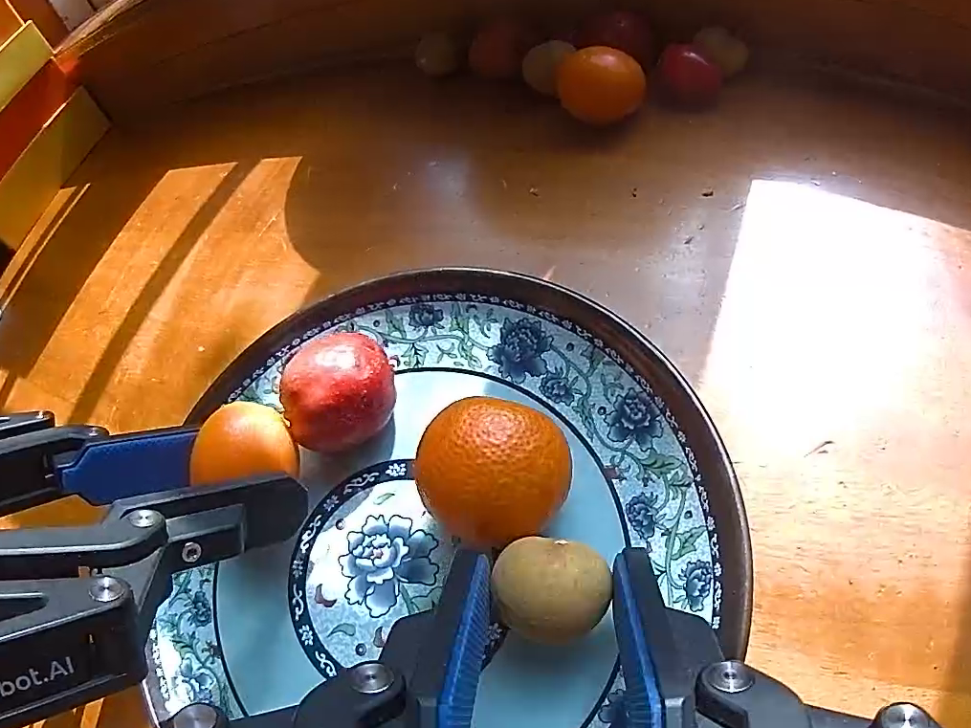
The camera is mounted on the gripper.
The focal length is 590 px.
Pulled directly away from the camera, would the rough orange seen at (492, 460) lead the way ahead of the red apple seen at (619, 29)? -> No.
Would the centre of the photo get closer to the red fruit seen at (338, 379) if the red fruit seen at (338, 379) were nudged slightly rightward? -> Yes.
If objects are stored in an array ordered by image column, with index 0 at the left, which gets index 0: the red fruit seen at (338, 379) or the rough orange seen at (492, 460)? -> The red fruit.
